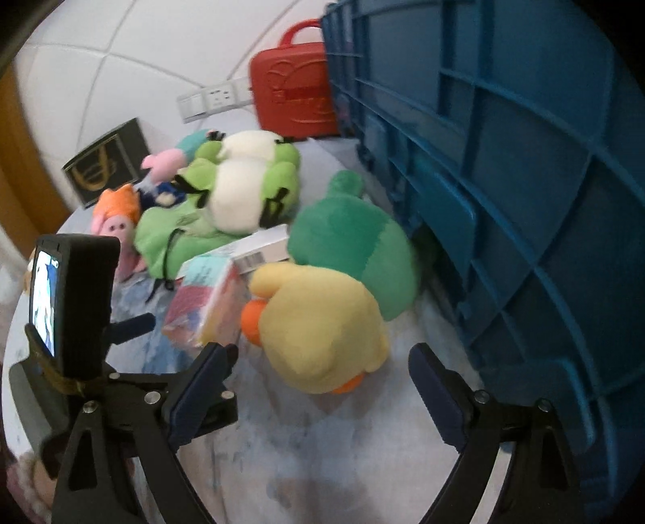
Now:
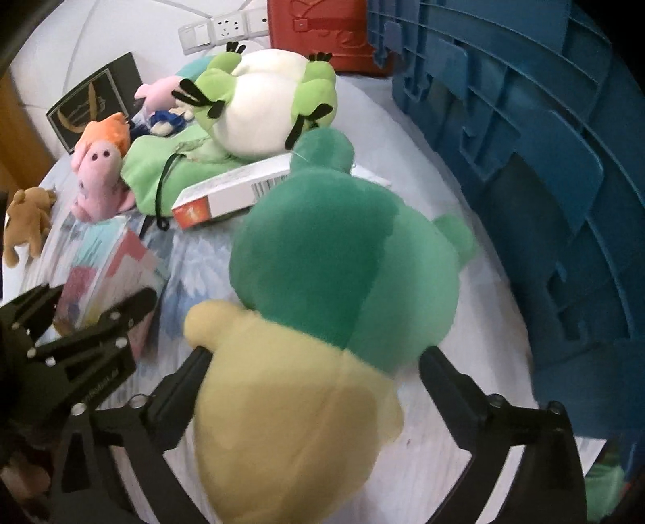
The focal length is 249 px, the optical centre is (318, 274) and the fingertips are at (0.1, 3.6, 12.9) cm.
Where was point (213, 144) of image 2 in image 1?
[205, 221]
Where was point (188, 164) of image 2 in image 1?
[187, 238]
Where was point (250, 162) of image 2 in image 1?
[235, 236]
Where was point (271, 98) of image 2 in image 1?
[245, 185]
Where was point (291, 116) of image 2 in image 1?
[261, 199]
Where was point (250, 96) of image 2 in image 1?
[229, 183]
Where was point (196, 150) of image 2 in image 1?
[193, 224]
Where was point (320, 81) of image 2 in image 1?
[284, 164]
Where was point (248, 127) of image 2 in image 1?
[228, 211]
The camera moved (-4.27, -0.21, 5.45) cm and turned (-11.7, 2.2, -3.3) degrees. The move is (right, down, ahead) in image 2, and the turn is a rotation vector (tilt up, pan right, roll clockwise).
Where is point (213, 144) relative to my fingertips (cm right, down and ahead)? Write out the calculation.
In image 1: (205, 221)
Lens distortion: too large to triangulate
Estimated depth ≈ 25.3 cm
Right of the camera ≈ -12.7 cm
Down from the camera ≈ -15.8 cm
From the fingertips = (right, down, depth) - fingertips = (-12.7, -15.8, 25.3) - (0.1, 3.6, 12.9) = (-12.8, -19.4, 12.4) cm
Between the fingers? no
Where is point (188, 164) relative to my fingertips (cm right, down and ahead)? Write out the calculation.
In image 1: (187, 238)
Lens distortion: too large to triangulate
Estimated depth ≈ 20.0 cm
Right of the camera ≈ -12.5 cm
Down from the camera ≈ -10.7 cm
From the fingertips = (right, down, depth) - fingertips = (-12.5, -10.7, 20.0) - (0.1, 3.6, 12.9) = (-12.6, -14.3, 7.1) cm
Between the fingers? no
